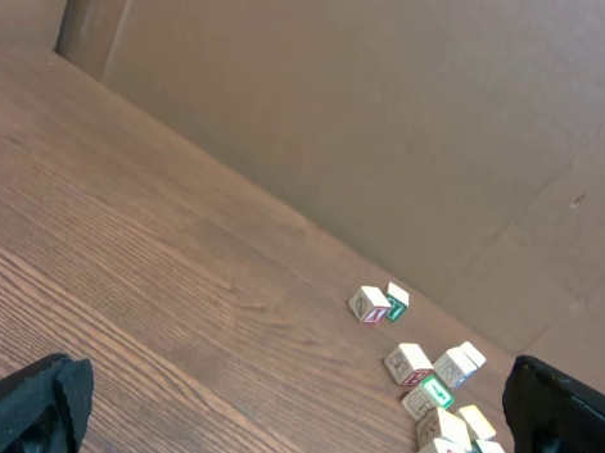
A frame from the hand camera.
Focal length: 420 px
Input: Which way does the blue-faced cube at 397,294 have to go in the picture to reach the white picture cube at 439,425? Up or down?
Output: Down.
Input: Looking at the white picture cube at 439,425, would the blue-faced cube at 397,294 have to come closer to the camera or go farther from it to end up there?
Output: Closer.
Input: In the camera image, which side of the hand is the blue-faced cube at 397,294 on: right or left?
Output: Right.
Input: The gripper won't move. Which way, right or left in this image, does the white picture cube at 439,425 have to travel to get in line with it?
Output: Left.
